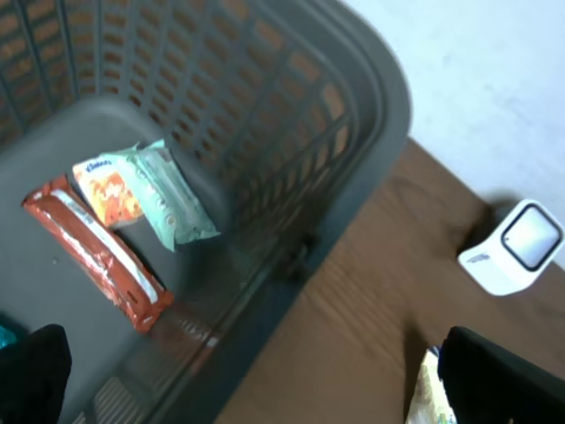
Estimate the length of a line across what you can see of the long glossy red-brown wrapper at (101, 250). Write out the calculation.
Real span ≈ 4.3 cm
Edge pixels: (83, 267), (117, 236)
Span in pixels = √((117 − 83)² + (267 − 236)²) = 46 px
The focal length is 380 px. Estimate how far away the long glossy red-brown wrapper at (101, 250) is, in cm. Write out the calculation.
Distance = focal length × real span / span in pixels = 380 × 4.3 / 46 = 35.5 cm
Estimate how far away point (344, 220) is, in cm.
19.5
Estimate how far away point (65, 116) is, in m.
0.41
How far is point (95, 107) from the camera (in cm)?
43.4
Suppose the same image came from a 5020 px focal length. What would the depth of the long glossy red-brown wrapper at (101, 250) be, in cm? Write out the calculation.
Distance = focal length × real span / span in pixels = 5020 × 4.3 / 46 = 469.3 cm
